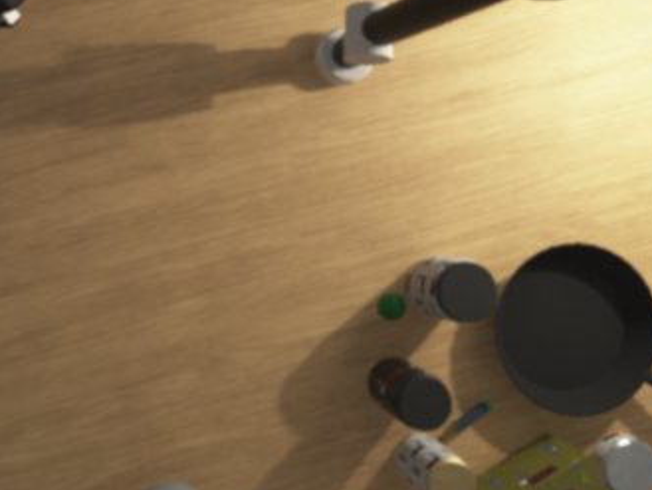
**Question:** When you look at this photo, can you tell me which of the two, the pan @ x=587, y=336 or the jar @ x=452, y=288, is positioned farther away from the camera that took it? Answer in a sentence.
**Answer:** The pan is more distant.

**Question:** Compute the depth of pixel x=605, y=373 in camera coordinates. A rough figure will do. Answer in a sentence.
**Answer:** Its depth is about 115 cm.

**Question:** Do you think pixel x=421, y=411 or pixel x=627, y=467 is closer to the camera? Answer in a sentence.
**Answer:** The closer one is pixel x=421, y=411.

